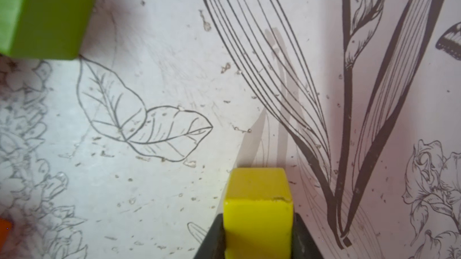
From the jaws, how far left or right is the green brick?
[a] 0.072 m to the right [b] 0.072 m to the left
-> b
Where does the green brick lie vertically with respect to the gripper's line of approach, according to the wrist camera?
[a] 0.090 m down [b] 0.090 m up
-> b
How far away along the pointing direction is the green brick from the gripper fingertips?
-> 0.008 m
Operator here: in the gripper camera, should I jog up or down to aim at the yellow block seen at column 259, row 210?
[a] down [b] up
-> b
